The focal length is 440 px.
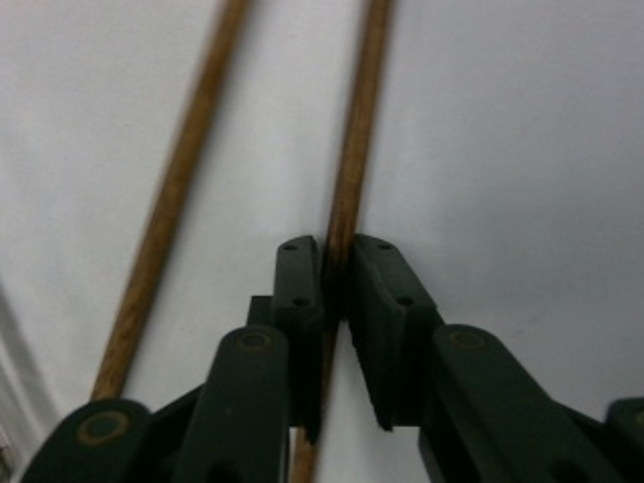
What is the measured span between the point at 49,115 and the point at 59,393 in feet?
0.27

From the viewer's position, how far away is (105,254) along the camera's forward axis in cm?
11.2

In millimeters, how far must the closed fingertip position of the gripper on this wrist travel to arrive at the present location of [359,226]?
17

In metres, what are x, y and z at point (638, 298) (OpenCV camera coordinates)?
(0.072, 0.013, 0.103)

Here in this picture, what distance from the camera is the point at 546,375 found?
0.11 metres

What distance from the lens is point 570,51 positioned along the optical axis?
0.295 feet

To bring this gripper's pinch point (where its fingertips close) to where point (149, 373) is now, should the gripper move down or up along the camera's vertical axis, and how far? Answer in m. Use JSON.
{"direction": "down", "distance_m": 0.031}

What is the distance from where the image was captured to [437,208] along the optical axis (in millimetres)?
101

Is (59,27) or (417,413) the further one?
(59,27)

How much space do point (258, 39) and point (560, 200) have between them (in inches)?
2.94

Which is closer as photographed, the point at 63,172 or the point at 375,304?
the point at 375,304

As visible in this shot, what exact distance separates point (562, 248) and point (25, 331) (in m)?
0.14

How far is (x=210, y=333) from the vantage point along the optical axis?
0.12 m

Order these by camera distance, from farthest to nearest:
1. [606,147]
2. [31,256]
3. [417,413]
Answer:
[31,256], [606,147], [417,413]

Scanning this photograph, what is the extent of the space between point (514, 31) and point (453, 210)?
3.8 cm

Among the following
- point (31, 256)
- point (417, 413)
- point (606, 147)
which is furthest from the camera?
point (31, 256)

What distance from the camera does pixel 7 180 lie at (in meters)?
0.11

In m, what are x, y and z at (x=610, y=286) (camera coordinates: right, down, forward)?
(0.065, 0.010, 0.102)

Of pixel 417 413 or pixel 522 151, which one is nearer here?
pixel 417 413

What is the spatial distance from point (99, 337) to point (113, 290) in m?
0.02

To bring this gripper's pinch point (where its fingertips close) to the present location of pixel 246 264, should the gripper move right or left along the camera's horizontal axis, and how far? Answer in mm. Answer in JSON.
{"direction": "left", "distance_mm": 23}

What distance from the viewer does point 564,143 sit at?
95 mm

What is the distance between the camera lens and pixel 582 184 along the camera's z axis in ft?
0.32

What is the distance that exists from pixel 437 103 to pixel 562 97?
0.03 meters

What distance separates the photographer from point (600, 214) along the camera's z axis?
0.10m

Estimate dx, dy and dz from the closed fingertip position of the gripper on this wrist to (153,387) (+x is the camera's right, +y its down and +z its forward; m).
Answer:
(-0.052, 0.036, 0.010)

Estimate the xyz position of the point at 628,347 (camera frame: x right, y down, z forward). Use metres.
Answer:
(0.072, 0.025, 0.106)
